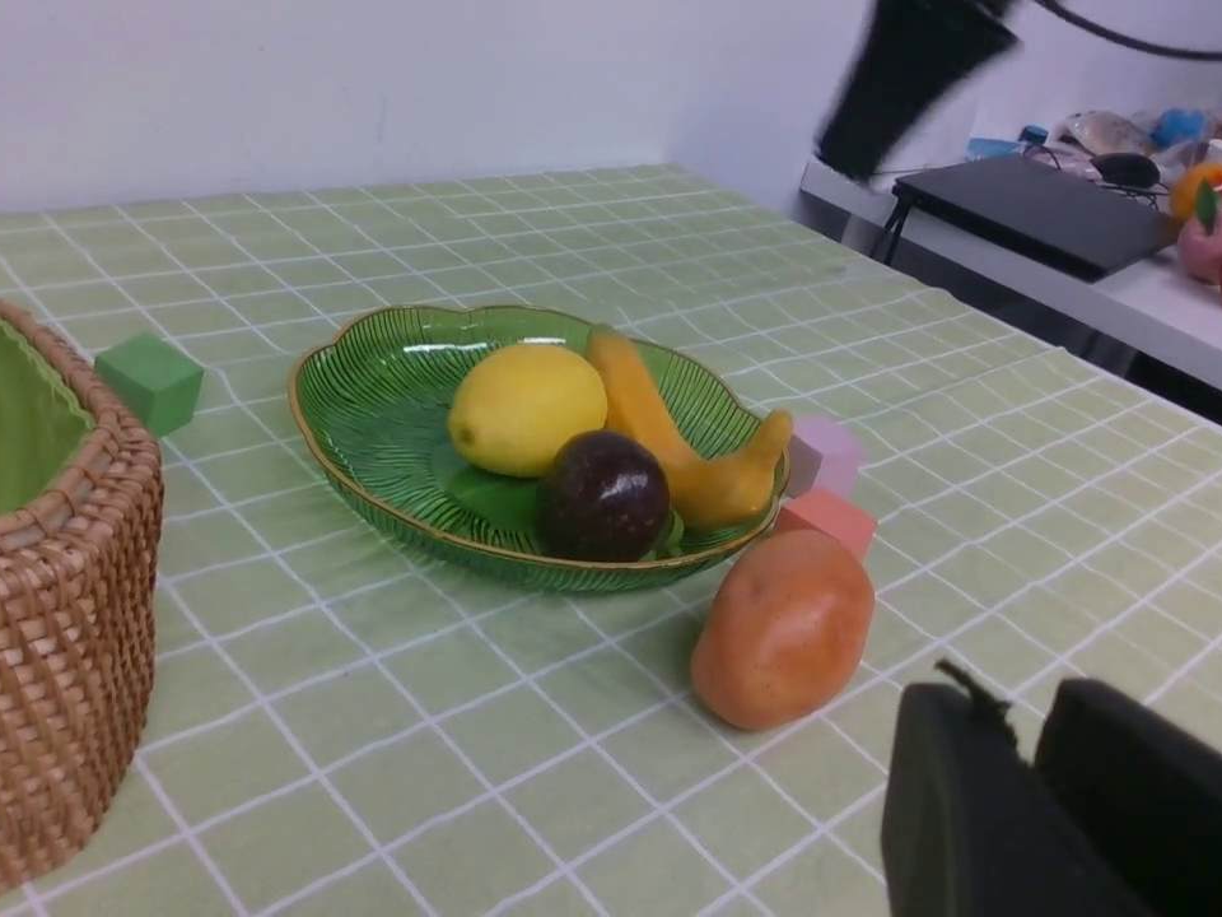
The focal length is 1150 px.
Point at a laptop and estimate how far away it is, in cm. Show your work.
Location: (1034, 208)
Edge pixels: (936, 169), (1149, 255)
Apparent span = sqrt((1149 - 936)^2 + (255 - 169)^2) = 230 px
Physical span: about 24.2 cm
Depth = focal length * physical span / apparent span = 1150 * 24.2 / 230 = 121.0 cm
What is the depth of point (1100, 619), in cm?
59.1
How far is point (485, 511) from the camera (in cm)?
53.8
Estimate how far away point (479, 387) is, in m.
0.553
